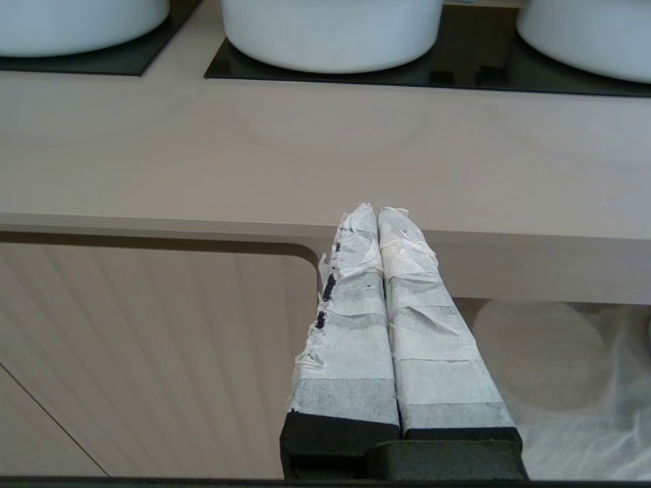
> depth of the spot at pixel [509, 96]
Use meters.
It's about 0.555 m away.
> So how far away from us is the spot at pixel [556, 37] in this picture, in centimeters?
Somewhere near 60.6 cm.
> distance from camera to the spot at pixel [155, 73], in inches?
Close to 22.8 in.
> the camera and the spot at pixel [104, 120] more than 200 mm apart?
yes
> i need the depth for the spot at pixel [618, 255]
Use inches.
The spot at pixel [618, 255] sits about 15.3 in away.
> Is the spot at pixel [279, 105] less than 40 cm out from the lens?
no
